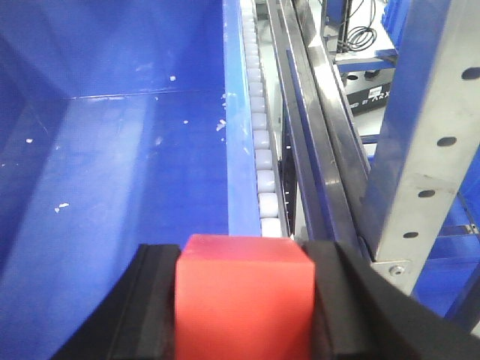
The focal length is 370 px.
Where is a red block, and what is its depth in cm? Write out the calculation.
Location: (244, 301)
Edge pixels: (175, 297), (313, 297)
Apparent span = 313 - 175 = 138 px
Actual span ~ 3.2 cm
Depth = focal length * actual span / apparent span = 370 * 3.2 / 138 = 8.6 cm
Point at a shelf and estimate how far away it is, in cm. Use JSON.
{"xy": [264, 175], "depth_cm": 35.6}
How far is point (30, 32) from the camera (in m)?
0.493
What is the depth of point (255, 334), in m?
0.088
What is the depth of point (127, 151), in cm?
49.7
